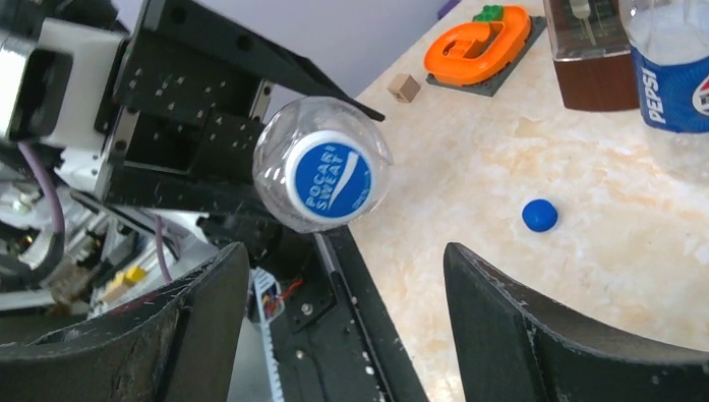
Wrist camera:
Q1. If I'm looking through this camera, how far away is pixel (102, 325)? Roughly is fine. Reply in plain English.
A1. The camera sees pixel (102, 325) at a depth of 3 inches.

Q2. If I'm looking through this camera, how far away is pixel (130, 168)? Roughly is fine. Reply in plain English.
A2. The camera sees pixel (130, 168) at a depth of 9 inches.

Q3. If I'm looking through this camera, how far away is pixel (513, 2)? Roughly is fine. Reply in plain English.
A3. The camera sees pixel (513, 2) at a depth of 25 inches.

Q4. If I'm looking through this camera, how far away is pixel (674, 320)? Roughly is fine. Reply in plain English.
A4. The camera sees pixel (674, 320) at a depth of 12 inches.

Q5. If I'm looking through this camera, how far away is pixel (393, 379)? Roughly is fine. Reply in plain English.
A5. The camera sees pixel (393, 379) at a depth of 17 inches.

